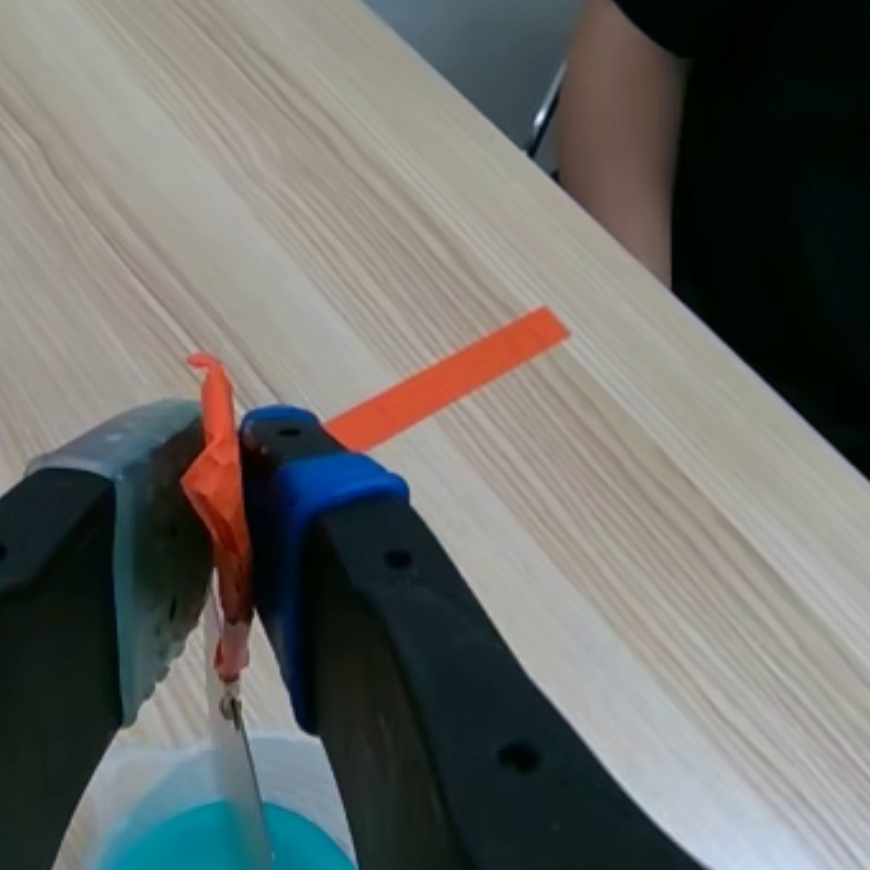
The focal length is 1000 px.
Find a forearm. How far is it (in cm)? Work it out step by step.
Position in the image: (624, 82)
Edge pixels: (561, 131), (678, 139)
Size in pixels = √((678 - 561)² + (139 - 131)²) = 117 px
Real size ≈ 7.6 cm
Distance = focal length · real size / size in pixels = 1000 · 7.6 / 117 = 65.0 cm
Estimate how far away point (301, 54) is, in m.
0.540
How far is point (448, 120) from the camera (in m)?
0.529
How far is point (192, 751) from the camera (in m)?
0.335
